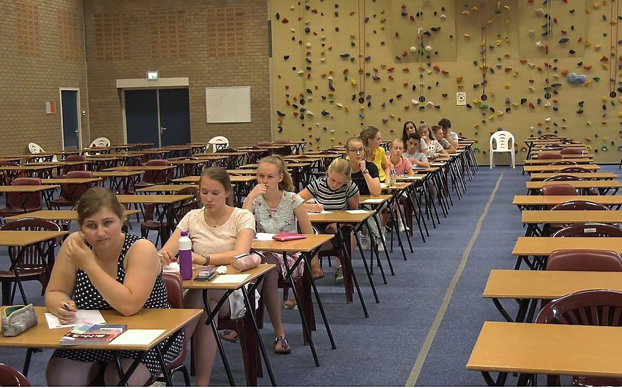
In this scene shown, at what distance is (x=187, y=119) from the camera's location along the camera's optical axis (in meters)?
19.7

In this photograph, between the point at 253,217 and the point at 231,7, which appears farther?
the point at 231,7

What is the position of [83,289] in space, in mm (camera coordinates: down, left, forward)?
(384, 919, 3096)

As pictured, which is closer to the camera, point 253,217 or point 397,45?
point 253,217

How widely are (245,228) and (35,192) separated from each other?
517 centimetres

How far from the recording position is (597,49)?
55.6ft

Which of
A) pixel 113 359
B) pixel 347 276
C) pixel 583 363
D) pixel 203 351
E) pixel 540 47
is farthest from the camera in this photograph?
pixel 540 47

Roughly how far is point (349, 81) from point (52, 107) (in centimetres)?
692

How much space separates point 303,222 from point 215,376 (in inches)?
50.2

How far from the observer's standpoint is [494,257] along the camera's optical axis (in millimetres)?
7336

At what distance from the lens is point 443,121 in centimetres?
1364

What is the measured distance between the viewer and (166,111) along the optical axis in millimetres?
19750

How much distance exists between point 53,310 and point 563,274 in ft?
7.09

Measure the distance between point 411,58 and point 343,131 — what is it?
235 cm

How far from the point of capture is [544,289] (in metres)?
3.12

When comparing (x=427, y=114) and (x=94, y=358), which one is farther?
(x=427, y=114)

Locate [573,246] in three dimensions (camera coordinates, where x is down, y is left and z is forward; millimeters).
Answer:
(281, -1409, 4117)

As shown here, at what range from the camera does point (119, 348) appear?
101 inches

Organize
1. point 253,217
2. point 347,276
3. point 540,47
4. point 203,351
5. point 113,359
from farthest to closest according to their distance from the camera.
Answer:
point 540,47 > point 347,276 > point 253,217 > point 203,351 > point 113,359

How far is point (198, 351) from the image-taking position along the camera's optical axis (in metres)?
3.60

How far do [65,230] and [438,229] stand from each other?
467 centimetres

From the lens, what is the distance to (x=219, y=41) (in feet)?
62.1

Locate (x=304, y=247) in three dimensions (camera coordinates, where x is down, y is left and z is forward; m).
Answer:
(0.31, 0.04, 4.37)
